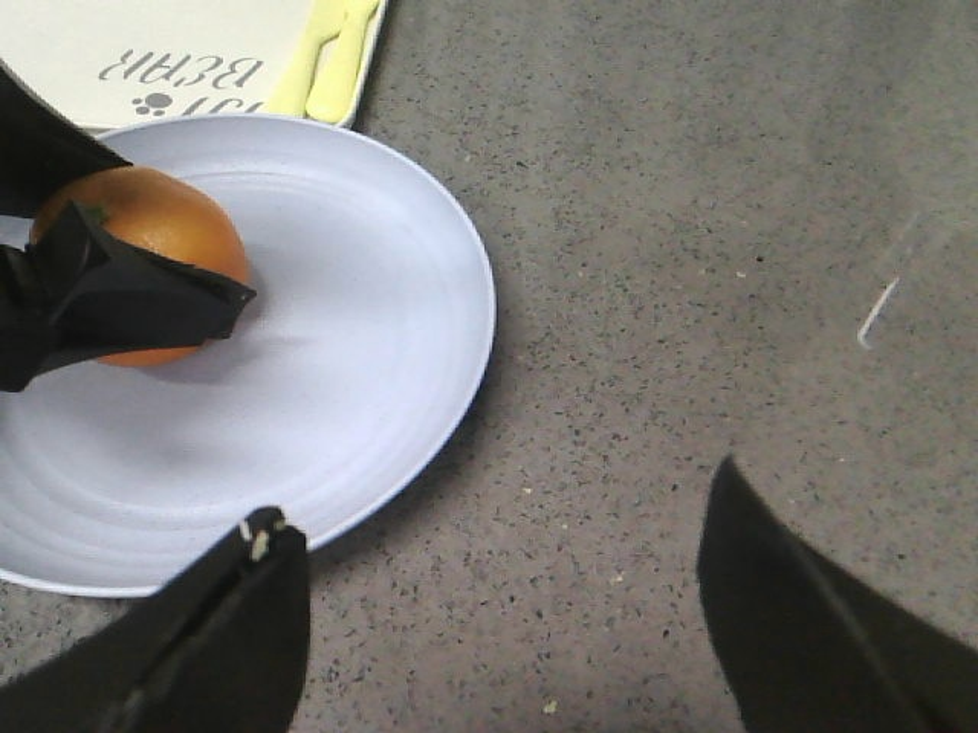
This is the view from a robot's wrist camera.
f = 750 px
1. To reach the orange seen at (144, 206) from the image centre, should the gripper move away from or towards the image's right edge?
away from
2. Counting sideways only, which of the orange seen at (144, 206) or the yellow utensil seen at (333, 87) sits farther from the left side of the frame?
the yellow utensil
